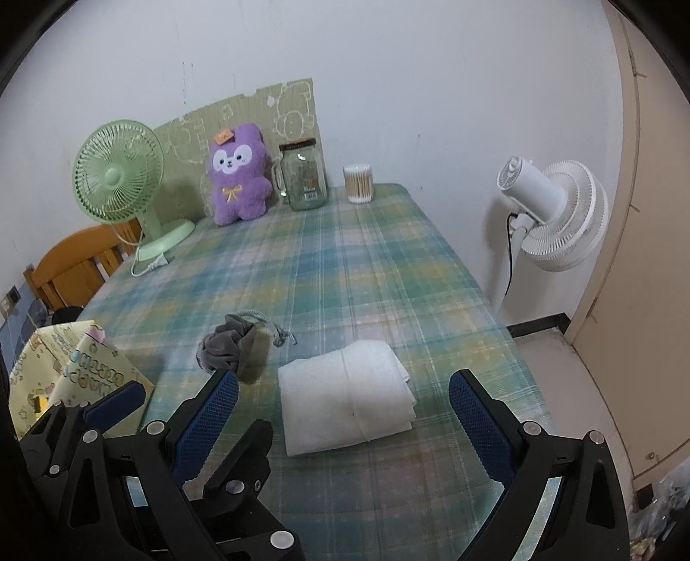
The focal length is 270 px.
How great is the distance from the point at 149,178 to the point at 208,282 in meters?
0.279

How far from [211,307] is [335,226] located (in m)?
0.233

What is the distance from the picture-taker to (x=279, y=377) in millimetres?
190

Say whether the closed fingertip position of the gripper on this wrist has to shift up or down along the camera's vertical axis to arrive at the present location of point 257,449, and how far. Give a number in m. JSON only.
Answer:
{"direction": "down", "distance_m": 0.028}

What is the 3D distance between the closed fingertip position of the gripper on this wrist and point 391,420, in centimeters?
5.8

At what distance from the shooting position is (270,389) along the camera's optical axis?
20.5cm

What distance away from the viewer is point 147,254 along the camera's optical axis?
0.477 m

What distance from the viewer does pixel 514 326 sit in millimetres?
986

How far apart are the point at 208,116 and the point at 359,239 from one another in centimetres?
47.5

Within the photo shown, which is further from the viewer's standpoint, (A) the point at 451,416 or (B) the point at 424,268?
(B) the point at 424,268

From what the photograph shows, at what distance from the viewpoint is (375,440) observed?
0.163m

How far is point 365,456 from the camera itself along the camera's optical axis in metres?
0.155

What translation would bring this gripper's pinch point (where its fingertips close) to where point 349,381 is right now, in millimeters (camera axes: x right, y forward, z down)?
(3, 45, 20)

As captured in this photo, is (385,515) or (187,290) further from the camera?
(187,290)

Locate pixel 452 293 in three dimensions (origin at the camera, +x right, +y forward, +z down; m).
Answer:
(0.116, 0.265, -0.005)

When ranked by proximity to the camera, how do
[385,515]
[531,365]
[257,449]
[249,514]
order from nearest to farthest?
[249,514]
[257,449]
[385,515]
[531,365]

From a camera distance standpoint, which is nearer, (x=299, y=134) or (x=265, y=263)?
(x=265, y=263)

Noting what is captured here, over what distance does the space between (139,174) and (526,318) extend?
1.368 meters

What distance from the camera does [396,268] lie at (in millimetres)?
312

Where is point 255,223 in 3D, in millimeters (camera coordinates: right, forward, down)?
(-174, 498, -149)

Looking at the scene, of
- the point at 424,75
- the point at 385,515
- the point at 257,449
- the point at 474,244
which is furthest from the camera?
the point at 474,244

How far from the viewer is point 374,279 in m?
0.301

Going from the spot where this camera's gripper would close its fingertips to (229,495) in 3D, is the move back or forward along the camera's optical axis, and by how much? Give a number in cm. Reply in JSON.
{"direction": "back", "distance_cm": 6.4}

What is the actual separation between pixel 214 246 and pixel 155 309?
17.4 centimetres

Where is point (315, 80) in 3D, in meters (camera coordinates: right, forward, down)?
(-0.058, 0.427, -0.466)

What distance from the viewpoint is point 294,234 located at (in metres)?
0.425

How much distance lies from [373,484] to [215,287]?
0.310 metres
